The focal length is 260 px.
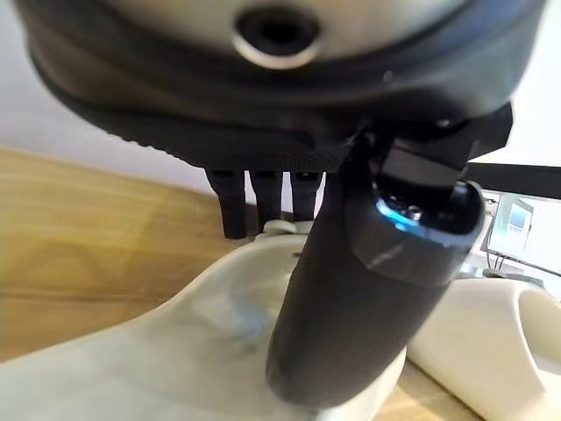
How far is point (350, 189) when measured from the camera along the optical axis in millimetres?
63

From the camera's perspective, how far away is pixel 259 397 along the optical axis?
0.398 feet

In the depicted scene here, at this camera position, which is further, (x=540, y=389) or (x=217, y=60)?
(x=540, y=389)

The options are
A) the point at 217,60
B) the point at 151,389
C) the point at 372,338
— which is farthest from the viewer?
the point at 151,389

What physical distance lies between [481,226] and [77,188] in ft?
0.59

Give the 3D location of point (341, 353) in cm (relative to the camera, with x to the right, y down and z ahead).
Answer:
(1.4, 4.0, 7.9)

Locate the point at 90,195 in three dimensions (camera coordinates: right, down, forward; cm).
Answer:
(-11.0, -1.4, 14.4)

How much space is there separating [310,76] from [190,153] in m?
0.04

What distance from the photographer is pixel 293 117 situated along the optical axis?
5.4 cm

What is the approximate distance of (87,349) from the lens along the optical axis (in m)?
0.10

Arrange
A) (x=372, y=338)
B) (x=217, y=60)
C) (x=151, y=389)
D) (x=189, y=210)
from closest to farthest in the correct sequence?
1. (x=217, y=60)
2. (x=372, y=338)
3. (x=151, y=389)
4. (x=189, y=210)

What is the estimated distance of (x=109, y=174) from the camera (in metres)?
0.15

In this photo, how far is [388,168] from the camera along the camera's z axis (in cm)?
6.0

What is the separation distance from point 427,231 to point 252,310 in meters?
0.11

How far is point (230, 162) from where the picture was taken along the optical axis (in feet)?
0.23

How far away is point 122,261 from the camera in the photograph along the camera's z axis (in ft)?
0.48

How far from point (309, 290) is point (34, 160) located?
154 millimetres

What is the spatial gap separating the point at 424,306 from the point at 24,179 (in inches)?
7.25

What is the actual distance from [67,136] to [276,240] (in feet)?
0.49

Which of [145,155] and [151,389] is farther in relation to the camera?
[145,155]

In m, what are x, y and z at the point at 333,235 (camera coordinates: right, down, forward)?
(0.010, 0.004, 0.066)

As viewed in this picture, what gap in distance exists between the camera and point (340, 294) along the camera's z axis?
0.07 m

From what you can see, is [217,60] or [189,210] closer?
[217,60]
